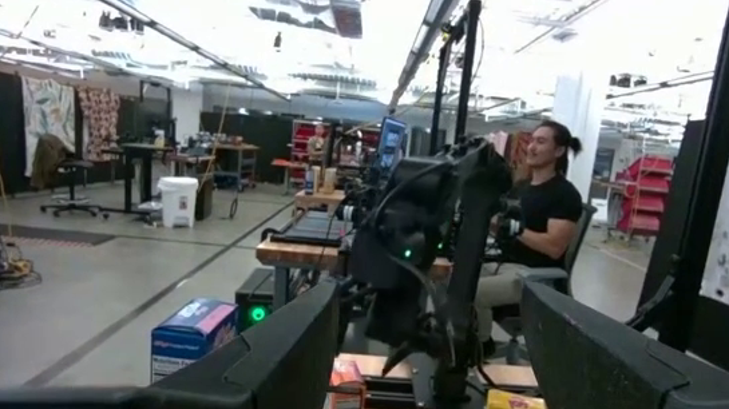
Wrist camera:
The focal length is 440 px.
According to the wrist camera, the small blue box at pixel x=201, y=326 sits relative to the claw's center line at 5.2 inches down.
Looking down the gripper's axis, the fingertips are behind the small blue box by 7.6 inches.
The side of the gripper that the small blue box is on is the left.
